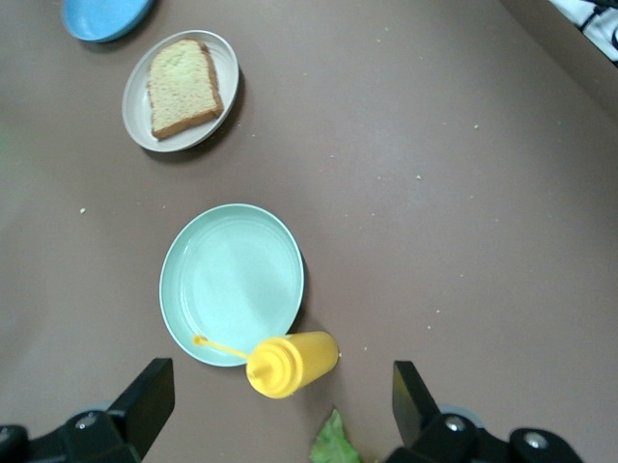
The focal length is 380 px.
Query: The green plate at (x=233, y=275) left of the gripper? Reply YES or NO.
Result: YES
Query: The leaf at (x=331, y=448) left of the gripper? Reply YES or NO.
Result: NO
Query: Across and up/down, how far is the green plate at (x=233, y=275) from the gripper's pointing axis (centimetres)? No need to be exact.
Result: 9 centimetres to the left, 3 centimetres down
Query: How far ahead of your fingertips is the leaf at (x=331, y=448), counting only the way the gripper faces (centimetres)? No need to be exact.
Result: approx. 21 centimetres
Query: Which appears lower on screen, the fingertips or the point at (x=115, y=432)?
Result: the point at (x=115, y=432)
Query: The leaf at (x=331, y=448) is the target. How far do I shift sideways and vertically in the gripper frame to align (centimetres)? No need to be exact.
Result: 3 centimetres to the right, 20 centimetres down
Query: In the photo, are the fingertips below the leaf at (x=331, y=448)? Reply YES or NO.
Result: NO
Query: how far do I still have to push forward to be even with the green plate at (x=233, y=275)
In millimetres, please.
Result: approx. 314 millimetres
